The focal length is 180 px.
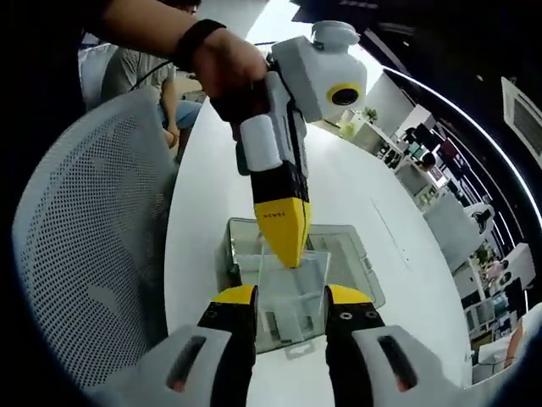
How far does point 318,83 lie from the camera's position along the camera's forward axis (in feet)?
0.34

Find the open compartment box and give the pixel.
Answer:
(254,246)

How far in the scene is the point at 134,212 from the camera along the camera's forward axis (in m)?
0.17

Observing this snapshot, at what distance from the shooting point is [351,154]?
812mm

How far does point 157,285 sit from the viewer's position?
16.2cm

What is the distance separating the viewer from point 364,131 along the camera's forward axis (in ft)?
11.57

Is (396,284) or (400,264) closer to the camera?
(396,284)

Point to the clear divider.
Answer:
[292,284]

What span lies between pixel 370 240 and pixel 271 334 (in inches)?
13.33

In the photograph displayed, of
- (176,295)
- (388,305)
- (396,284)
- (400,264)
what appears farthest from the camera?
(400,264)

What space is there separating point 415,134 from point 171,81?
4256 millimetres

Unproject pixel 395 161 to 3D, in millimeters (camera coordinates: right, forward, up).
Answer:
(2496, 3372, 995)

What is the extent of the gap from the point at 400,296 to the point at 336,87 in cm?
45.2

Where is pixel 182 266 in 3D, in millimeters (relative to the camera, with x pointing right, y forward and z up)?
(-129, 188, -77)

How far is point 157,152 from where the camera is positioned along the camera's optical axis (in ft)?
0.69

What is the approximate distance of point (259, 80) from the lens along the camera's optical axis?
10.2cm

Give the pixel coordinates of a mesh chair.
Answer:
[85, 229]

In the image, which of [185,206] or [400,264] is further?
[400,264]

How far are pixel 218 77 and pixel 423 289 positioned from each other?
0.68 meters

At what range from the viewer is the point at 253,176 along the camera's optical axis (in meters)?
0.11
